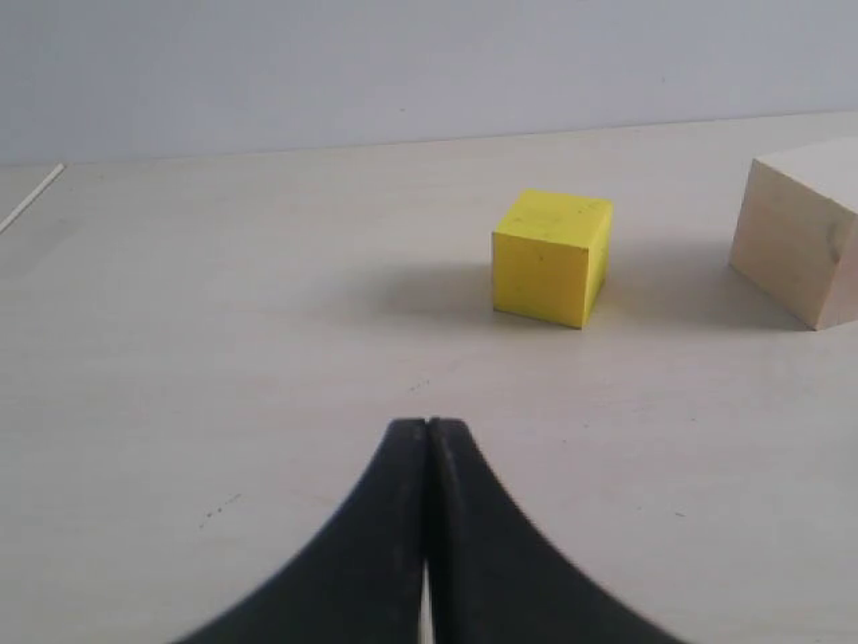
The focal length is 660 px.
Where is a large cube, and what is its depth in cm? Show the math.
Location: (803, 235)
Endpoints: (793, 149), (793, 314)
Apparent size = 314 - 149 = 165 px
Physical size ≈ 10.2 cm
Distance = focal length · physical size / apparent size = 660 · 10.2 / 165 = 40.8 cm
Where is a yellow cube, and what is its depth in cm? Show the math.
Location: (550, 256)
Endpoints: (542, 320), (557, 194)
Apparent size = √((557 - 542)² + (320 - 194)²) = 127 px
Physical size ≈ 8.2 cm
Distance = focal length · physical size / apparent size = 660 · 8.2 / 127 = 42.6 cm
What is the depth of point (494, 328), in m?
0.417
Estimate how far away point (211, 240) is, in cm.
52.9
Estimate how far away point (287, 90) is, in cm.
62.5
